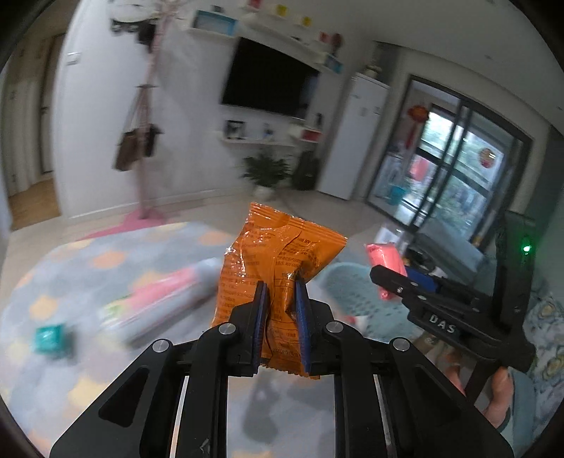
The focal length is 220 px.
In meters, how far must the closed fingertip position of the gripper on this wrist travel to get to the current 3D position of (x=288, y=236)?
0.034

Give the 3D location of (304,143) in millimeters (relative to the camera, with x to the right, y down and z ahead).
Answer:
(276, -1077, 2426)

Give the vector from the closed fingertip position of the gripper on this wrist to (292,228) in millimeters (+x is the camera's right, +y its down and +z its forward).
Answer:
(7, -38, 5)

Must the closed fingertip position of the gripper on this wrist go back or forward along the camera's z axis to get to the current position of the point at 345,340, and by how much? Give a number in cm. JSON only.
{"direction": "back", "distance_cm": 6.1}

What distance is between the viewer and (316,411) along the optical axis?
174 mm

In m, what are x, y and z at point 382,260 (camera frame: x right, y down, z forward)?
(0.089, 0.023, 0.176)

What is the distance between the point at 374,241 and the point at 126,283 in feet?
4.286

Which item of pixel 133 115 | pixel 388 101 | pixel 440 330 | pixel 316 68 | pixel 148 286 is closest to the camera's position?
pixel 440 330

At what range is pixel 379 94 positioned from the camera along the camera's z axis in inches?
78.89

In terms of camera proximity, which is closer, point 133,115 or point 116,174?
point 133,115

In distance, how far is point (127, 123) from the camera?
3.480 ft

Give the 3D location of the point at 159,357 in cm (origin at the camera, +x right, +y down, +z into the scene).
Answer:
(-4.1, 4.2, 5.7)

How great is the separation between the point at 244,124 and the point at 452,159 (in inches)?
101.50

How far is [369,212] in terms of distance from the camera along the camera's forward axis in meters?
2.832

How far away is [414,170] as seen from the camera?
11.754 feet

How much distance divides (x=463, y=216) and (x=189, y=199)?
432.8 centimetres

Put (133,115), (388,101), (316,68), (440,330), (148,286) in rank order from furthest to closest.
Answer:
(388,101), (316,68), (133,115), (148,286), (440,330)

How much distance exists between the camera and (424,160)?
3.350 metres

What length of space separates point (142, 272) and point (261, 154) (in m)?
1.988

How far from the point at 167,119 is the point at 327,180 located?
6.660 ft

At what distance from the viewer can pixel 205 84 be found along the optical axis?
1301mm

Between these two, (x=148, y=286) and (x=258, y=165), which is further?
(x=258, y=165)

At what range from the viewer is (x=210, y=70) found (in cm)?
124.9

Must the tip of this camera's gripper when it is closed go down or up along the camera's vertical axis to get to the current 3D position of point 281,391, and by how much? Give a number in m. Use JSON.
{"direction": "down", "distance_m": 0.135}

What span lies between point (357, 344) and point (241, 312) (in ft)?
0.164

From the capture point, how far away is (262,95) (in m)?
1.637

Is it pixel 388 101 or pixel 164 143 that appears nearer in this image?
pixel 164 143
